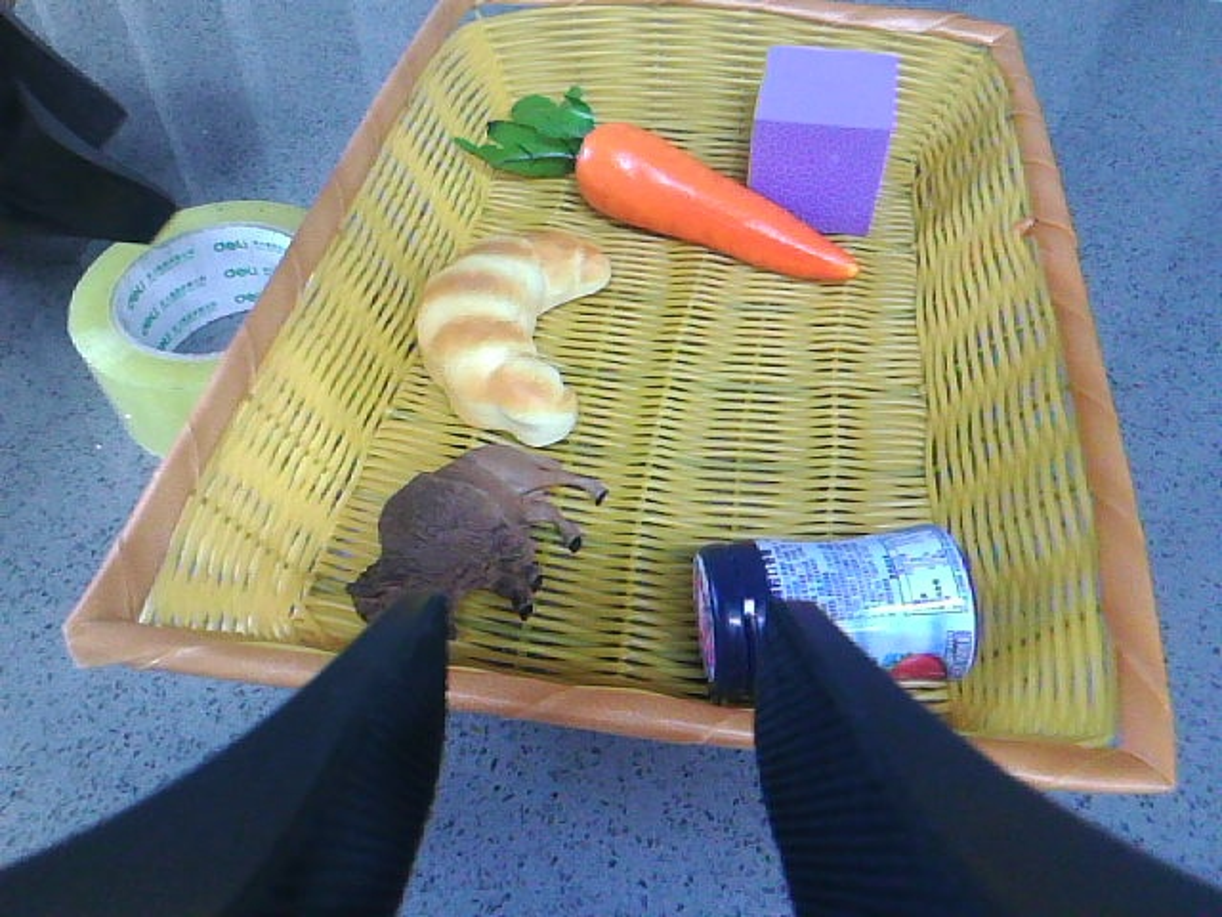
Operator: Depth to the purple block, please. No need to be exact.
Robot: 417 millimeters
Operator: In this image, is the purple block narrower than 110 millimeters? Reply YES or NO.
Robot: YES
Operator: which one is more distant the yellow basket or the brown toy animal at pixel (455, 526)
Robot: the yellow basket
